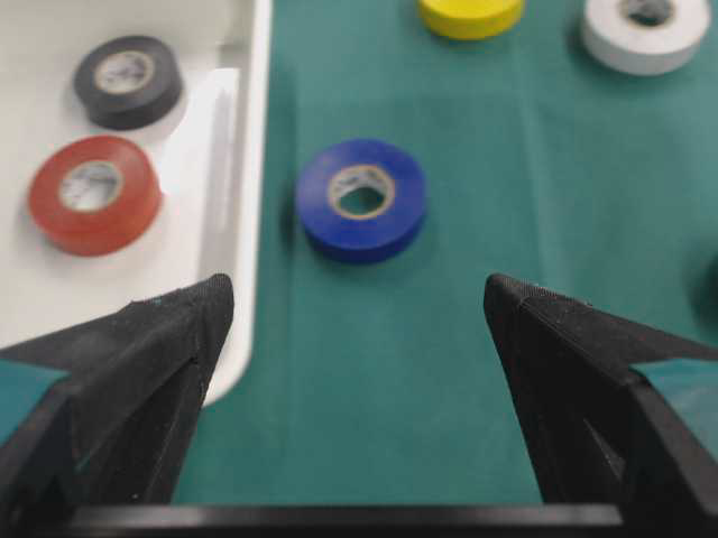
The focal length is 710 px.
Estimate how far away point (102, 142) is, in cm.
43.1
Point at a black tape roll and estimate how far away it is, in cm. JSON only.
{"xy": [128, 81], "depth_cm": 46.9}
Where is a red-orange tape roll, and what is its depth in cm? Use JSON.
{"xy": [95, 196], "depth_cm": 43.3}
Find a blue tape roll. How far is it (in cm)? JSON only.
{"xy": [370, 238], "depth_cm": 39.3}
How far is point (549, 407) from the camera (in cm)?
13.3
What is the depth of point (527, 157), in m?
0.43
